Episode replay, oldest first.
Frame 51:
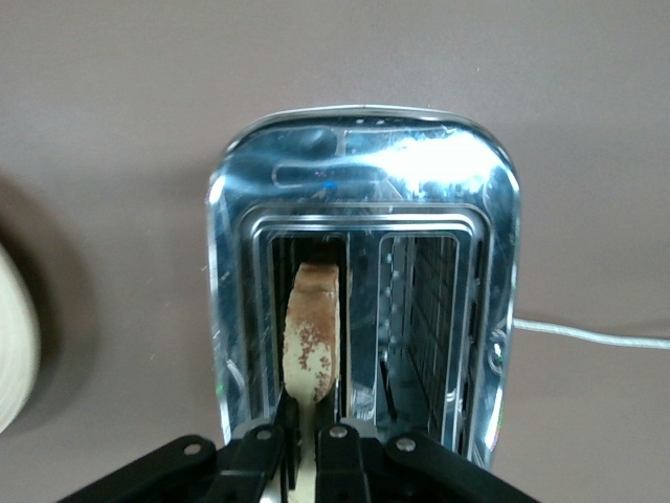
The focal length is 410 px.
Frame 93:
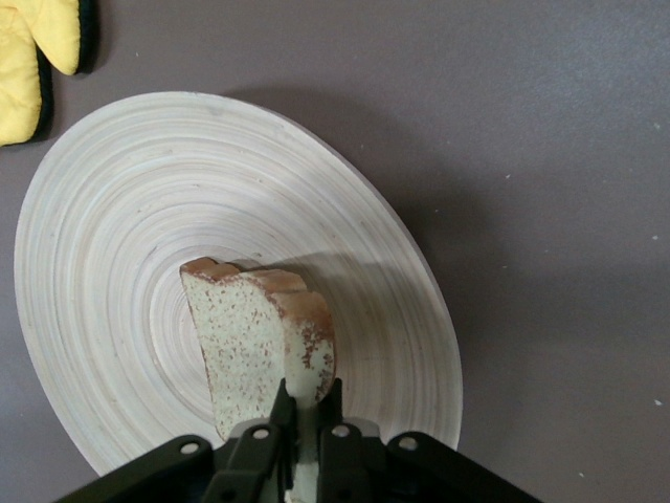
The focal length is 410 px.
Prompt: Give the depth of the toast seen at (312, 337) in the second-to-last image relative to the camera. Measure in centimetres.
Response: 13.5 cm.

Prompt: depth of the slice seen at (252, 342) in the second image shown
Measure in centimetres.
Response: 19.4 cm.

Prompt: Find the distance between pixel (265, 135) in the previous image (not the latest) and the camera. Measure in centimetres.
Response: 18.3 cm.

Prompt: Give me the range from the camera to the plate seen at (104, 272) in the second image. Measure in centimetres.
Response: 27.2 cm.

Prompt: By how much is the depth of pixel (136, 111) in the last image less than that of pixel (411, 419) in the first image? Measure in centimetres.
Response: 6.4 cm.

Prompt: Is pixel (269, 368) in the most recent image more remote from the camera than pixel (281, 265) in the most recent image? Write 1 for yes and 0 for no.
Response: 0

